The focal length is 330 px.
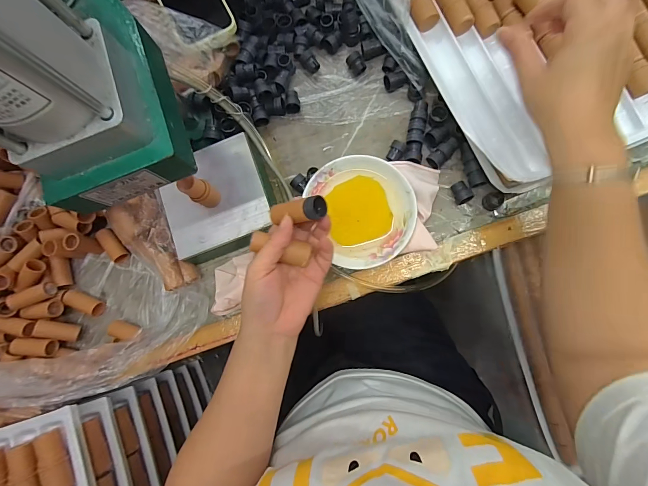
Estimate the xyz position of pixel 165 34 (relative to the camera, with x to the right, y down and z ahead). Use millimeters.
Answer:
(-187, -246, 391)

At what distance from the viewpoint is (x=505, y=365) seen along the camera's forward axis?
0.652m

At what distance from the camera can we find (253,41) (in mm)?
434

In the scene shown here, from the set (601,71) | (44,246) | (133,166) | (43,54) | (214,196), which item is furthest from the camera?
(44,246)

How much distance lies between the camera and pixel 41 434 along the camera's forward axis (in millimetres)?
333

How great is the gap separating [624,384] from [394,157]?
0.299m

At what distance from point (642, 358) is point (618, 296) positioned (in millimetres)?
49

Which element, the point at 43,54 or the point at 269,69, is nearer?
the point at 43,54

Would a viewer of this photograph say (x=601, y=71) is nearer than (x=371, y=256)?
Yes

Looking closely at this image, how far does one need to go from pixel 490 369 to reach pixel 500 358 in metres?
0.034

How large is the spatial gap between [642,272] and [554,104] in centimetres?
14.9

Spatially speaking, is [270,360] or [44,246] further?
[44,246]

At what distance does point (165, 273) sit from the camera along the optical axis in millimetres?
395

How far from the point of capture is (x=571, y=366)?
29.9cm

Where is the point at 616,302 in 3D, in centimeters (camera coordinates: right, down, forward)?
(23.6, 4.8, 26.7)

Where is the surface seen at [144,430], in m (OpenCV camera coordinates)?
(-0.244, 0.254, 0.449)

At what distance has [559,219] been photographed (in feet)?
0.939

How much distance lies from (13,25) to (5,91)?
2.8 centimetres

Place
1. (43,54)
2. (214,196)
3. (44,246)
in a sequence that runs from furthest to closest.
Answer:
(44,246) > (214,196) > (43,54)

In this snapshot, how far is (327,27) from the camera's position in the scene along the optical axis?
1.443 feet

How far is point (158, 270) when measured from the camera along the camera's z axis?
0.394m

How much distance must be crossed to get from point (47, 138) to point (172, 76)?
0.687 feet

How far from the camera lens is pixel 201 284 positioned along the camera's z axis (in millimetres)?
424
